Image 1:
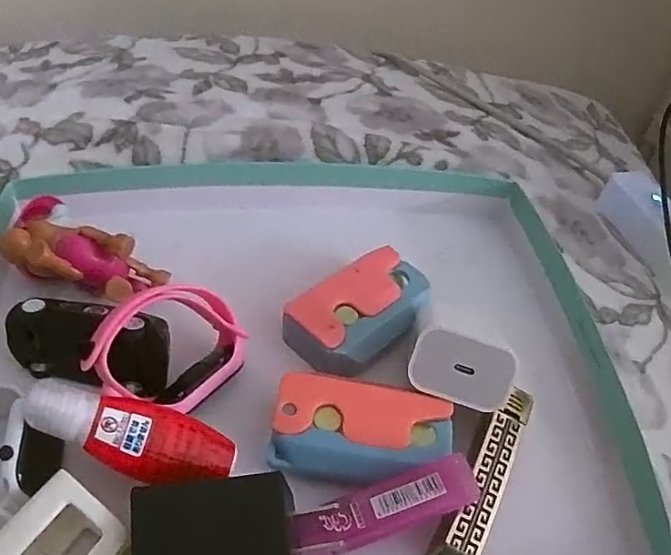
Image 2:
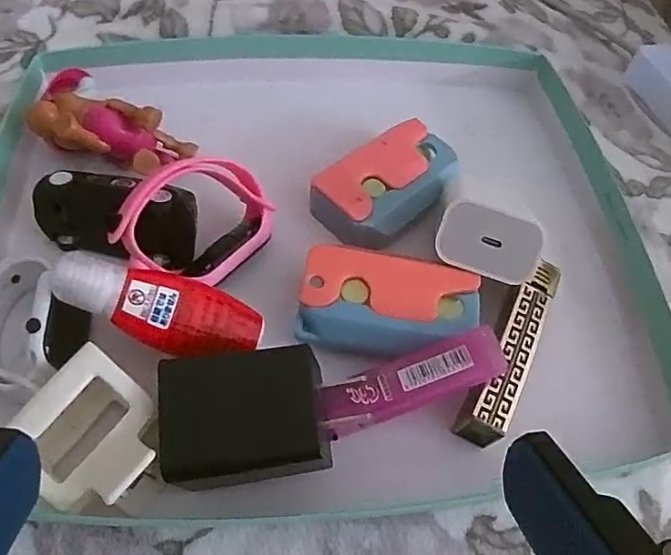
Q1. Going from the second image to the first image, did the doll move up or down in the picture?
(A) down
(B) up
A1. (A)

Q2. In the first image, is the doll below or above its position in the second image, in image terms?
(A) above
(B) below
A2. (B)

